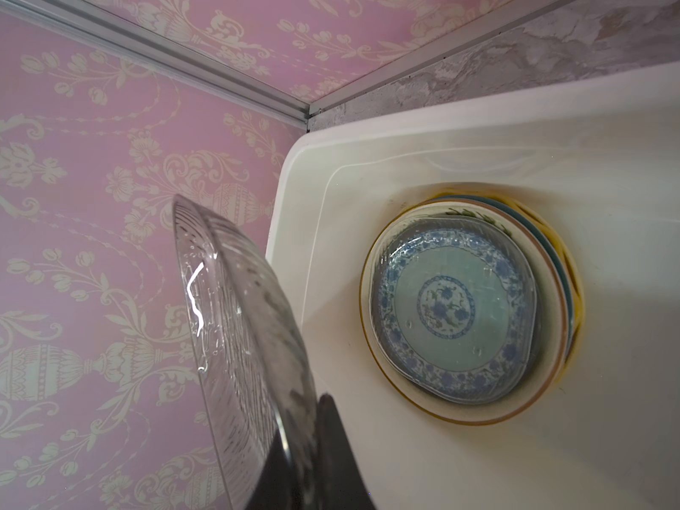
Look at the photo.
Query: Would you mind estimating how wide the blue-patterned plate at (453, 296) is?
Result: 144 mm.
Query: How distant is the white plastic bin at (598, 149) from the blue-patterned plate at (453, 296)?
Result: 159 mm.
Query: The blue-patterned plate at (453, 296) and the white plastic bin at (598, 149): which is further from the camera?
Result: The blue-patterned plate.
